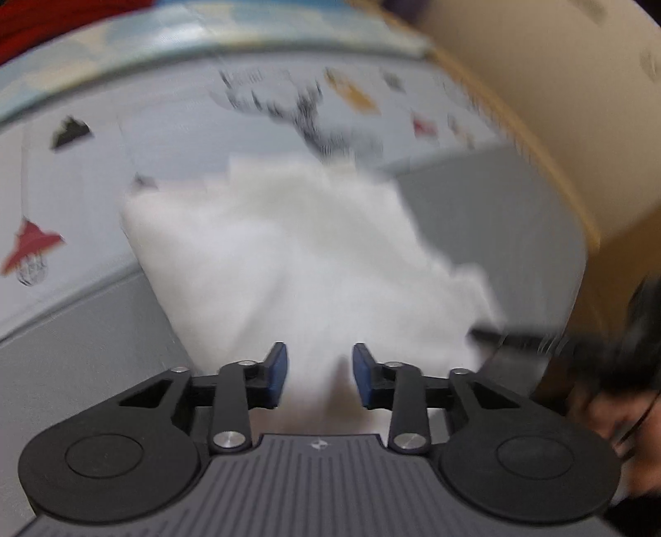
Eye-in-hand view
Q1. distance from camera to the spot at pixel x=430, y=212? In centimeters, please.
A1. 37.3 centimeters.

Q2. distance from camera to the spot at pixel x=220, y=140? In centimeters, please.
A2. 31.6 centimeters.

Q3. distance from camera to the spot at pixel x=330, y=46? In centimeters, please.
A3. 54.9 centimeters.

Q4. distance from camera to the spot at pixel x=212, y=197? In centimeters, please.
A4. 21.0 centimeters.

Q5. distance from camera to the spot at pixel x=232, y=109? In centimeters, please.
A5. 34.7 centimeters.

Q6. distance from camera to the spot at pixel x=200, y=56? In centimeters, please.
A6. 38.6 centimeters.

